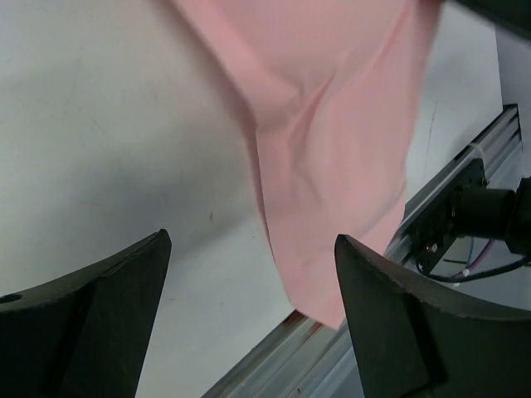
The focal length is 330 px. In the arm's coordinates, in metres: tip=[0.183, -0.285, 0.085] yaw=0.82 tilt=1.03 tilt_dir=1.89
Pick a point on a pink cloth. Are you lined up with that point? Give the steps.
Pink cloth: at (342, 115)
Spot straight below the gripper: (182, 225)
Gap right in the image ≈ 0.140 m
Gap up in the image ≈ 0.089 m
Image right, in the arm's axes = (cos(yaw), sin(yaw)) = (cos(0.82), sin(0.82)) = (0.682, 0.731)
Image up, in the arm's axes = (-sin(yaw), cos(yaw)) = (-0.731, 0.682)
Move = gap right × image right + gap up × image up = 0.140 × (0.682, 0.731) + 0.089 × (-0.731, 0.682) = (0.030, 0.163) m
Goal = tip + move = (0.183, -0.285) + (0.030, 0.163) = (0.213, -0.122) m
Distance to move = √(0.030² + 0.163²) = 0.166 m
Lined up (within 0.02 m)? 0.166 ≥ 0.02, so no
